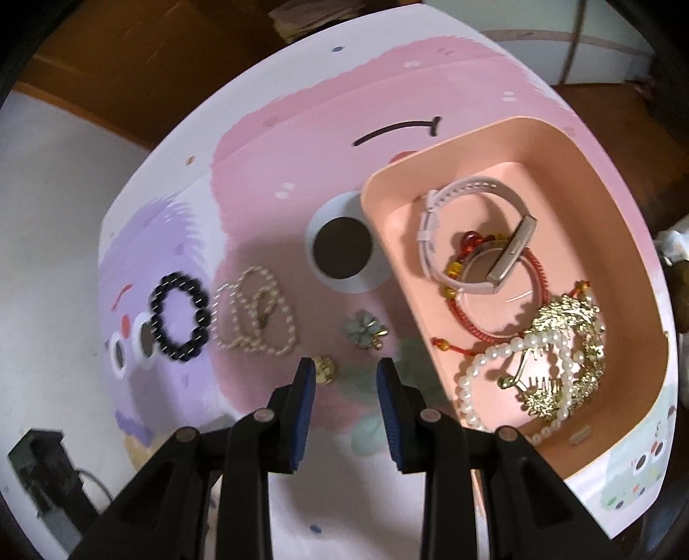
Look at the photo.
Question: For this image, determine the depth of the surface at (365, 93). Answer in cm. Round it. Tell me briefly.
Answer: 18 cm or so.

Question: Would the surface at (477, 311) be more than 5.5 cm from the camera in this shot? Yes or no?
Answer: yes

Question: Compute the depth of the surface at (260, 137) in camera coordinates. Answer in cm. Round it. Tell me briefly.
Answer: 21 cm.

Question: What's the range from the camera to the surface at (513, 113) (cm)? Round it. Answer in a sentence.
Answer: I'd estimate 13 cm.

Question: Measure how far the surface at (365, 93) and the surface at (450, 194) are from each other. Answer in cm. Round it. Answer in a sentence.
Answer: My estimate is 13 cm.

Question: I'm wondering how far the surface at (328, 512) is from the surface at (141, 415). Answer in cm. Round it. Tell me briefly.
Answer: About 27 cm.

